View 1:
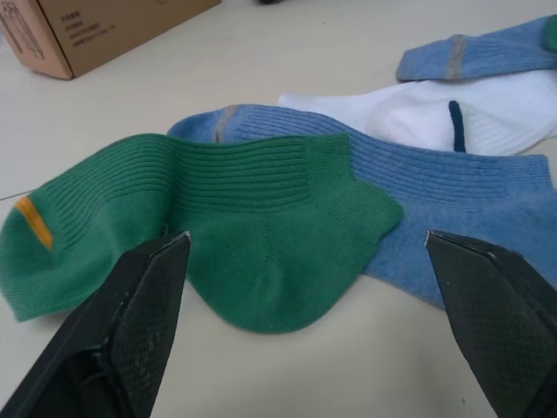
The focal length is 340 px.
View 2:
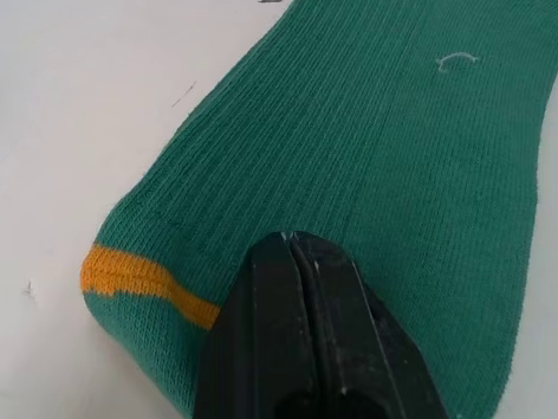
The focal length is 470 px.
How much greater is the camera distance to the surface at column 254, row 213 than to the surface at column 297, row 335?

38 mm

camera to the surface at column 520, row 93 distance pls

127 mm

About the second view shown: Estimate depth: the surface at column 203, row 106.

109 mm

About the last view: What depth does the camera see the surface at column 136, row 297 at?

81 mm

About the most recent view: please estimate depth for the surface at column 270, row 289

71 mm

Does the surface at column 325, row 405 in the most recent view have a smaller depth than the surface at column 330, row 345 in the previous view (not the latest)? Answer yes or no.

yes

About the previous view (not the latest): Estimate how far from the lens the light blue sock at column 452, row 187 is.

153 mm

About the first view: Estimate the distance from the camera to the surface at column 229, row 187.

157 mm

